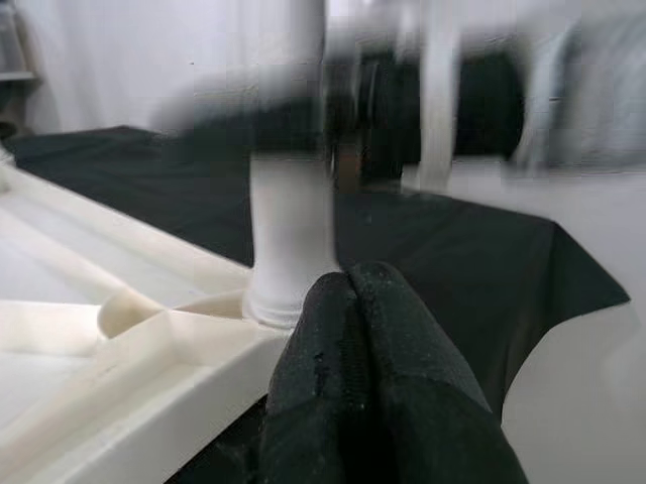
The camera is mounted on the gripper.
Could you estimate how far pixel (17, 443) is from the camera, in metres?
0.168 metres
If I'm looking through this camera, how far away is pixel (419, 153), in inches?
5.9 inches
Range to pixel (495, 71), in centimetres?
13.7 centimetres
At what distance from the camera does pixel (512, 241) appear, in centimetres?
40.6 centimetres
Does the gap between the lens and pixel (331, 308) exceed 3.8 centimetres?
Yes
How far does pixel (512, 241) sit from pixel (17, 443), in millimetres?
401 millimetres
